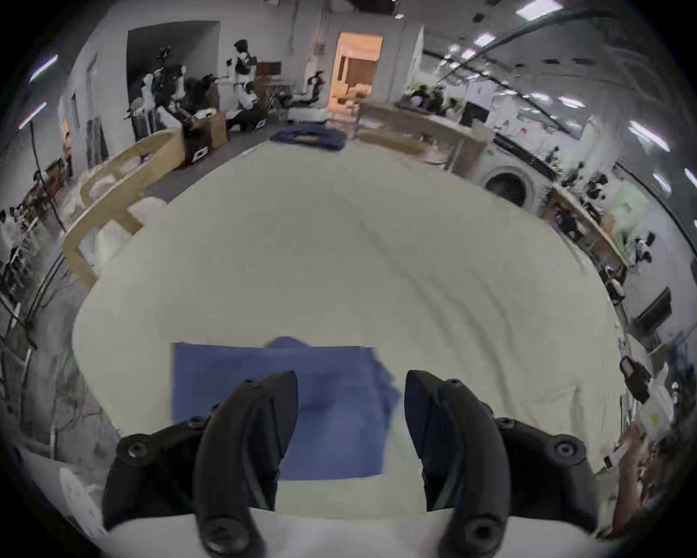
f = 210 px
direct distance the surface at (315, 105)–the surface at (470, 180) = 306.9 centimetres
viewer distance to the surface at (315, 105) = 271.0 centimetres
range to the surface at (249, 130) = 244.9 centimetres
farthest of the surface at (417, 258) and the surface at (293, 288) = The surface at (417, 258)
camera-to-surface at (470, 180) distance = 115.2 centimetres
